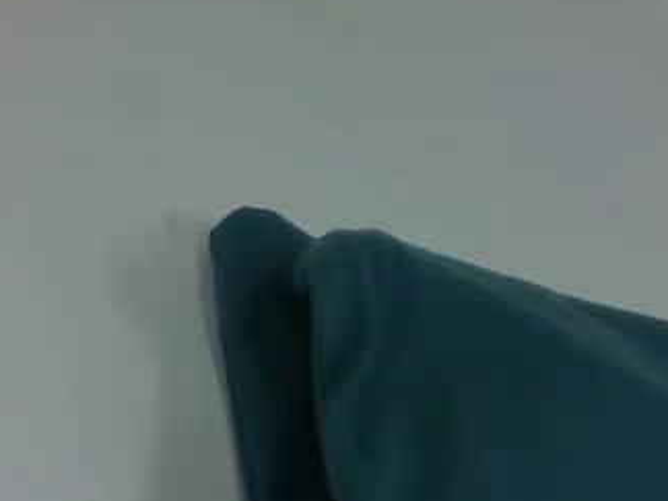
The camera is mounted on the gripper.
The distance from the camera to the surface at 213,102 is 0.39 metres.
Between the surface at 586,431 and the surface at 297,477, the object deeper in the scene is the surface at 586,431.
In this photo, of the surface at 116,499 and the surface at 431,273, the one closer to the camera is the surface at 116,499.
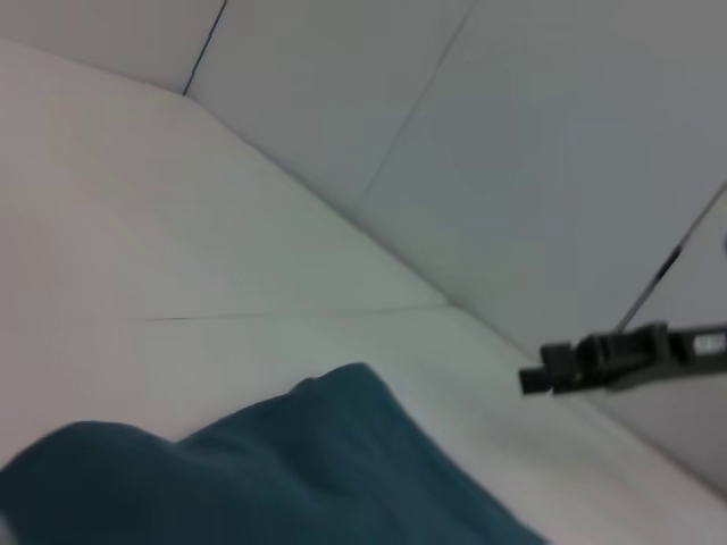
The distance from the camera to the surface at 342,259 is 0.81 metres.
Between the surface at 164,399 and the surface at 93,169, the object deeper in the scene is the surface at 93,169.
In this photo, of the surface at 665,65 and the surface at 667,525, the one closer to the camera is the surface at 667,525.
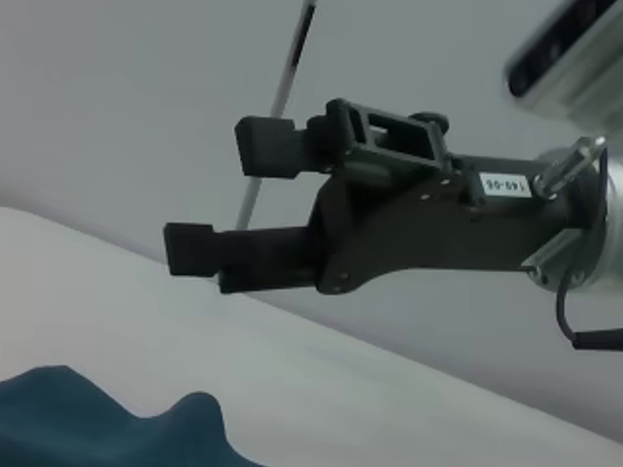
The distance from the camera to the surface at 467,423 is 0.72 metres.
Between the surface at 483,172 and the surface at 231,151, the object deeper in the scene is the surface at 231,151.
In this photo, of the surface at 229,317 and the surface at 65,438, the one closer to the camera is the surface at 65,438.
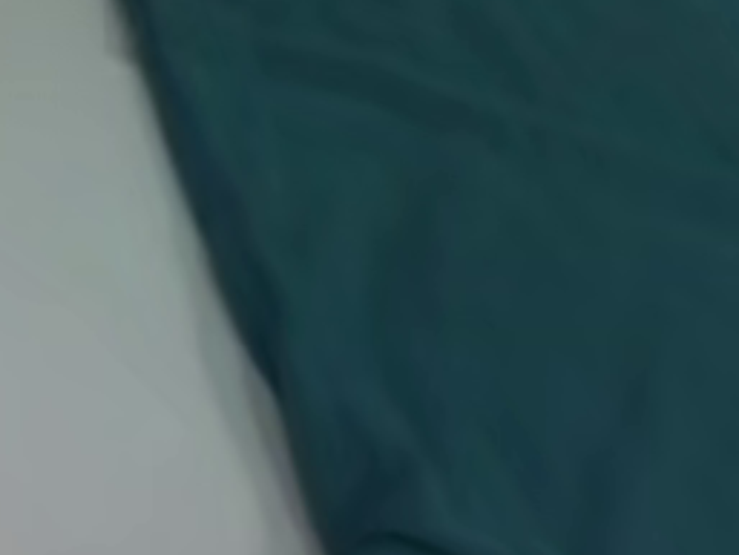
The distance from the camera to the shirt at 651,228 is 0.46 metres.
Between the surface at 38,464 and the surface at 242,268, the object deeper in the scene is the surface at 242,268.
